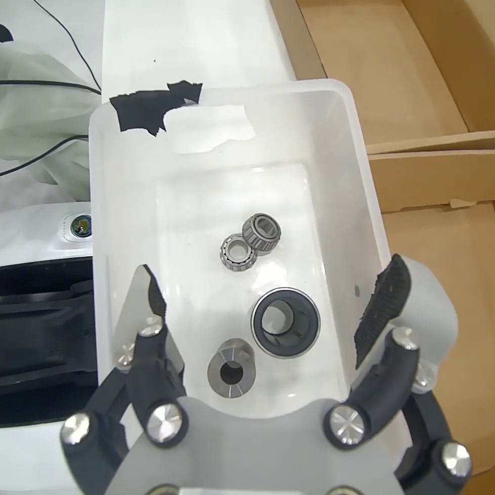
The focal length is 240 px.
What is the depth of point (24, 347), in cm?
46.4
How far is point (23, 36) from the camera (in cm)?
93.2
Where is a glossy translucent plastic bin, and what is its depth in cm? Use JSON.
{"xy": [280, 151], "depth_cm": 24.9}
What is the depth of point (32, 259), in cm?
45.4
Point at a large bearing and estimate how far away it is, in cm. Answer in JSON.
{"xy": [260, 231], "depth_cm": 22.9}
